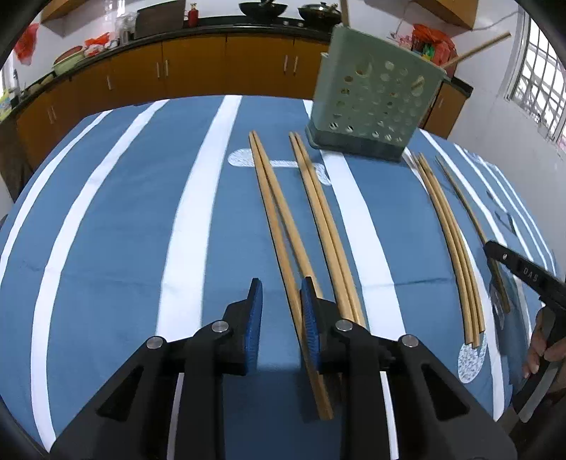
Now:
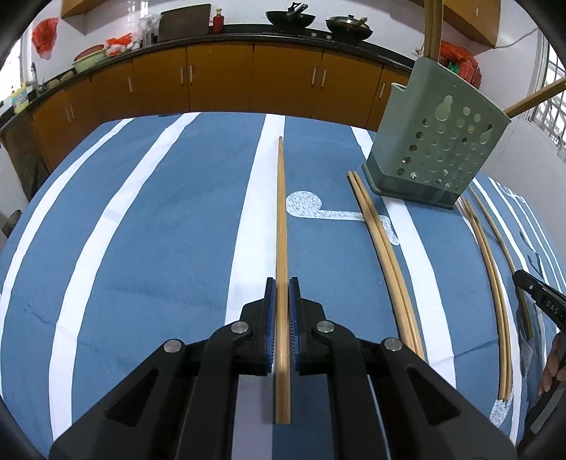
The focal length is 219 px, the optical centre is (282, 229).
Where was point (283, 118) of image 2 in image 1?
[240, 97]
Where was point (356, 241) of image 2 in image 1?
[287, 182]
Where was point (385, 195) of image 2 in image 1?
[324, 149]
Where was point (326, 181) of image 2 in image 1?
[268, 141]
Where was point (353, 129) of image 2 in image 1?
[304, 102]
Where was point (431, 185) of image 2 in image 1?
[367, 138]
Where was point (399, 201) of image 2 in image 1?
[338, 153]
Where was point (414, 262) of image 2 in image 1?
[345, 199]
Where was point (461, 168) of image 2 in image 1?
[397, 120]
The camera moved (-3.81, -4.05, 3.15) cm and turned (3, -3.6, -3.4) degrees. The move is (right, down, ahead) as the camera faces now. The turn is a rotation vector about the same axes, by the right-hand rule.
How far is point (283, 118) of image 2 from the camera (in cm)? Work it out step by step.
In image 1: (240, 97)
Lens distortion: too large to triangulate
Depth by eye ≈ 29.0 cm
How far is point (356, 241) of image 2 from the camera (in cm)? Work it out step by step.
In image 1: (287, 182)
Lens distortion: small
Without the rotation = (287, 182) rotated by (-3, 3.6, 3.4) degrees = (303, 194)
Shift in x = 303 - 356 = -53 px
Pixels from centre = 303 - 282 = 21 px
Depth = (focal length · move right - pixels from centre · move ahead) / shift = (219 · (-3.81) - 21 · 3.15) / (-53) = (-834.39 - 66.15) / (-53) = -900.54 / (-53) = 17.0 cm
